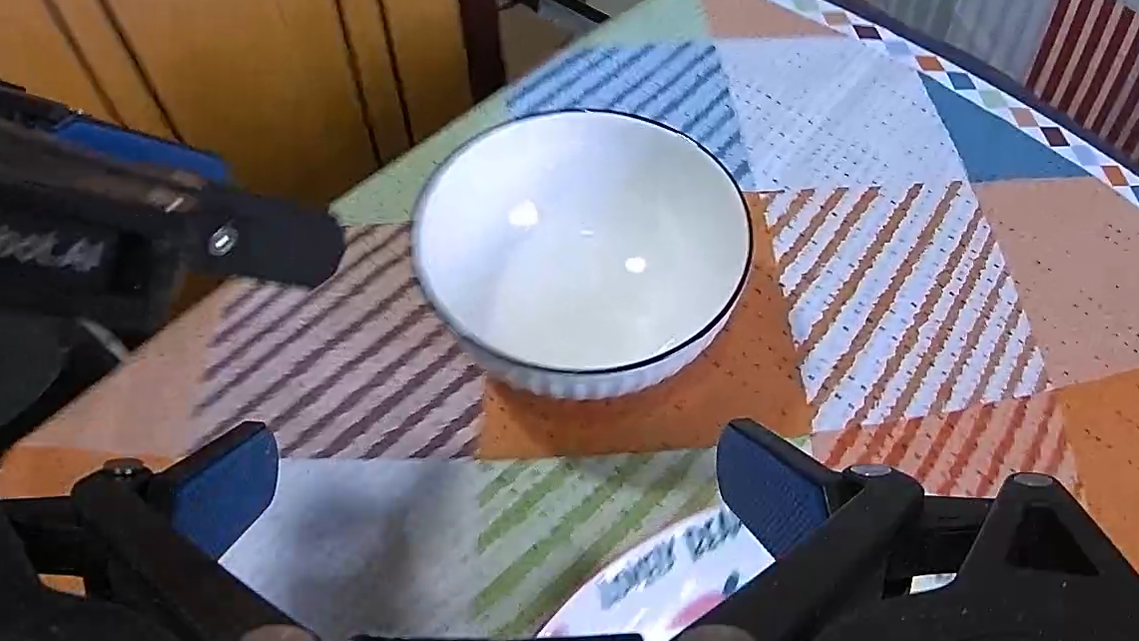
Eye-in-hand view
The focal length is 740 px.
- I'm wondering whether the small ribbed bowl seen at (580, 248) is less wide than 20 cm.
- Yes.
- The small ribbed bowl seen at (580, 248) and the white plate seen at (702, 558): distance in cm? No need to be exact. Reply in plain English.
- Looks like 14 cm.
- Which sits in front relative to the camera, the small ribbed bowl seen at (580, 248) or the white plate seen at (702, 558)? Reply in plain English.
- It looks like the white plate is nearer.
